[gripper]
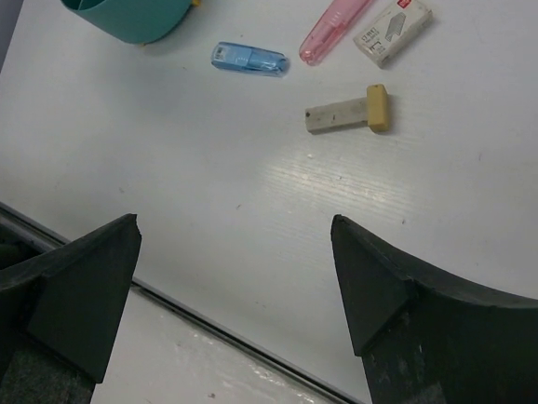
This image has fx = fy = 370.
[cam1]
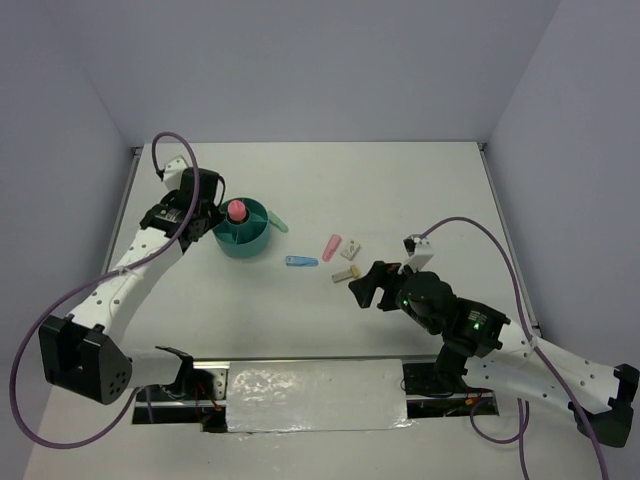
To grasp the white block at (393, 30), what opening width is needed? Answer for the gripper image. 3.3 cm
